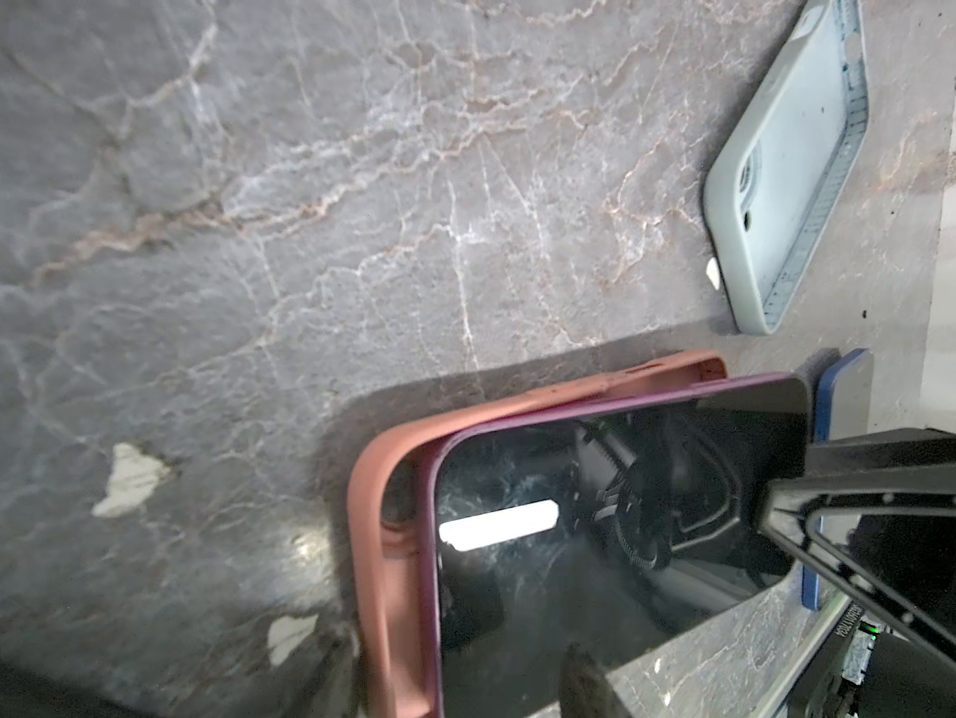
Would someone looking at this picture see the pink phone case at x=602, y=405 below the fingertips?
No

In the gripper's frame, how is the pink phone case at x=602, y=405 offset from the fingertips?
Right: 0.038 m, up: 0.037 m and forward: 0.038 m

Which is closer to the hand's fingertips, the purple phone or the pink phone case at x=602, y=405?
The purple phone

